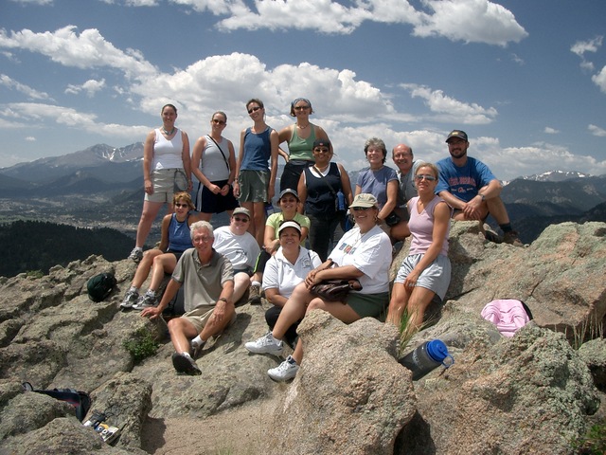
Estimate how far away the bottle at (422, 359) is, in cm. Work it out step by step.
Edges: (402, 365), (445, 343)
Actual span ≈ 16.5 cm
Span in pixels = sqrt((445 - 402)^2 + (365 - 343)^2) = 48 px
Focal length ≈ 610 px
Distance from the camera = focal length * actual span / span in pixels = 610 * 16.5 / 48 = 209.7 cm
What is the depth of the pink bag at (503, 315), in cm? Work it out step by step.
Edges: (491, 300), (522, 327)
Actual span ≈ 23.3 cm
Span in pixels = sqrt((522 - 491)^2 + (327 - 300)^2) = 41 px
Distance from the camera = focal length * actual span / span in pixels = 610 * 23.3 / 41 = 346.7 cm
